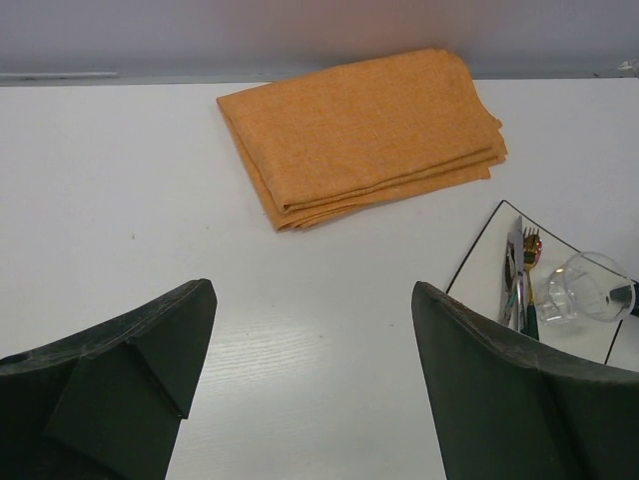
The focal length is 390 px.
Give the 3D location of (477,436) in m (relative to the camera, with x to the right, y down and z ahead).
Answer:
(0.033, 0.042, 0.084)

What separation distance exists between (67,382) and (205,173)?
1.636ft

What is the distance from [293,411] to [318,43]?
0.519m

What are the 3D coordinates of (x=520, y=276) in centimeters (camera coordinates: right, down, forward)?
(27.5, 4.6, 54.3)

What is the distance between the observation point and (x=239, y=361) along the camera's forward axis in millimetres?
453

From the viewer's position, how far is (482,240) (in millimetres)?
560

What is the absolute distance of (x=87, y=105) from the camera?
547mm

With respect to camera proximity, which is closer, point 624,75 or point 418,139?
point 418,139

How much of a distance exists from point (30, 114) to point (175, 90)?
0.638 ft

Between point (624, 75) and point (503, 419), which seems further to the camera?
point (624, 75)

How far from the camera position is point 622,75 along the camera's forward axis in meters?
0.758

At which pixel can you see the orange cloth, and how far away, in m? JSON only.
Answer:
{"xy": [359, 130], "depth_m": 0.571}

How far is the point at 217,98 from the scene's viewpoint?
0.562m

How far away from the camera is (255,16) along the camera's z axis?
536 millimetres

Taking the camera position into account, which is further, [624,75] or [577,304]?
[624,75]

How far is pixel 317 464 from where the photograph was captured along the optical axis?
425 millimetres

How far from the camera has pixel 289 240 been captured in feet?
1.694

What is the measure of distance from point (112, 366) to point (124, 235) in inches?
18.07
